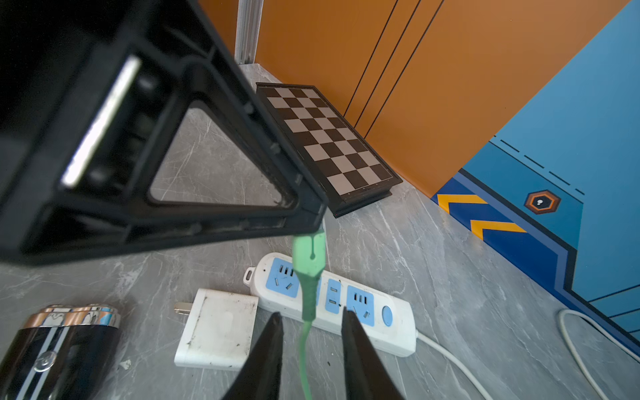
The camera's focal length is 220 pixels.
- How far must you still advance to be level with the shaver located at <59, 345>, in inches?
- 1.2 in
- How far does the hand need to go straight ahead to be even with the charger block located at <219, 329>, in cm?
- 6.0 cm
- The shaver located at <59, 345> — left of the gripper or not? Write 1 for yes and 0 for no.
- 1
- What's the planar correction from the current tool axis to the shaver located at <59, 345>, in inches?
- left 6.8 in and down 2.6 in
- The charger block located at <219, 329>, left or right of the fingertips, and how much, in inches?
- left 3.2 in
